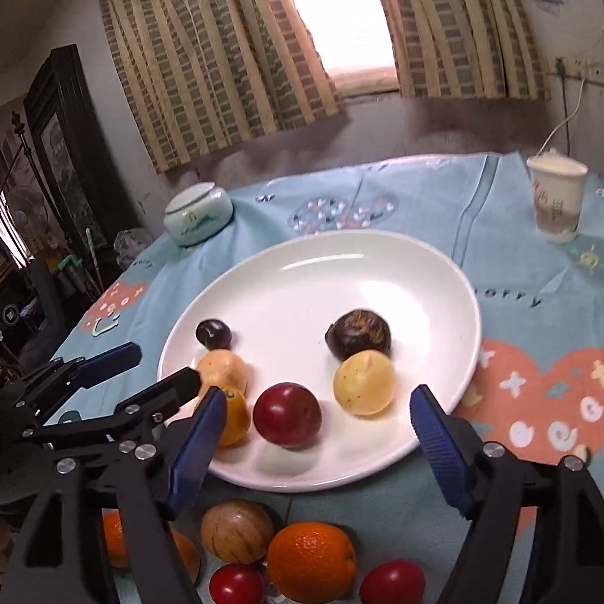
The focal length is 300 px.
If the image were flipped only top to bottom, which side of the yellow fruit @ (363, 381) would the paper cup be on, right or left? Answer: right
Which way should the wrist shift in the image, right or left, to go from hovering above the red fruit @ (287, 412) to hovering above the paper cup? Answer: right
